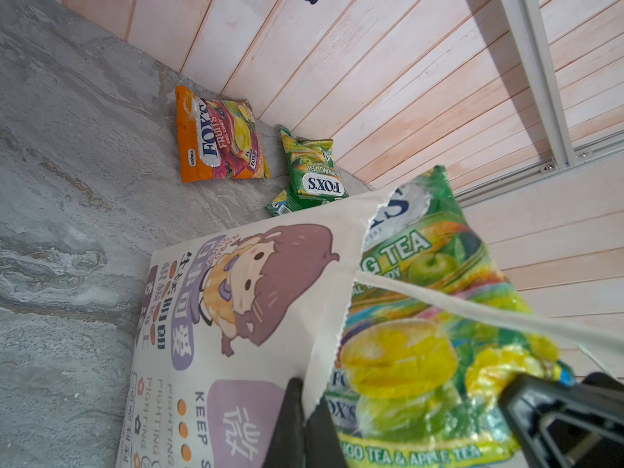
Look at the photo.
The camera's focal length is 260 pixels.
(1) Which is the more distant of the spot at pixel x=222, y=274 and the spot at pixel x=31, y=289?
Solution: spot at pixel x=31, y=289
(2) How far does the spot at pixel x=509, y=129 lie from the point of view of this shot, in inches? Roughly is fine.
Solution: 23
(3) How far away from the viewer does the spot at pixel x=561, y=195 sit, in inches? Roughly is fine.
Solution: 26
